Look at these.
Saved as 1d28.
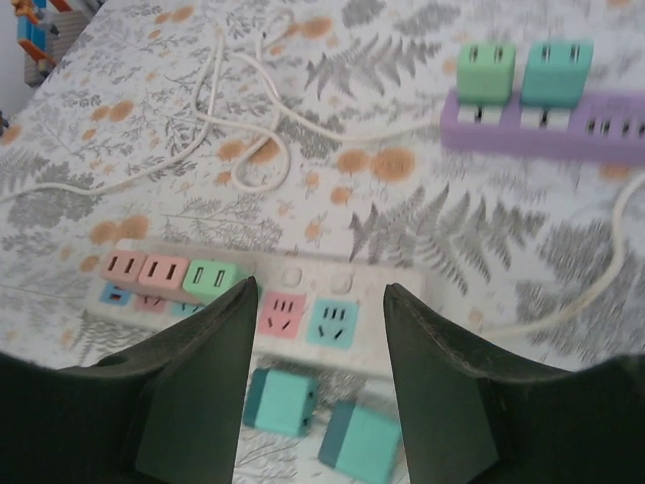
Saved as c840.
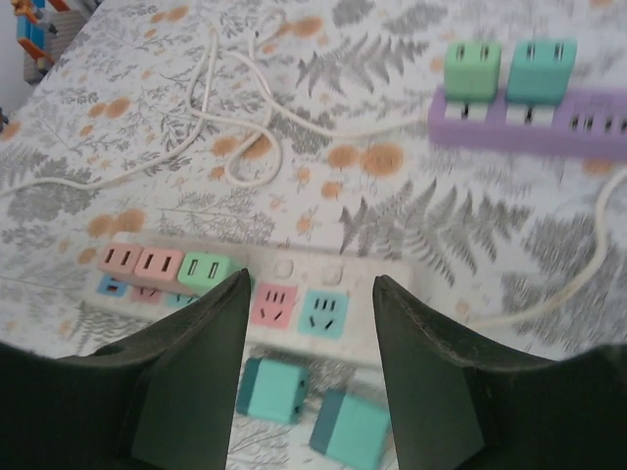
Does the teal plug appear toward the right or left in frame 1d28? right
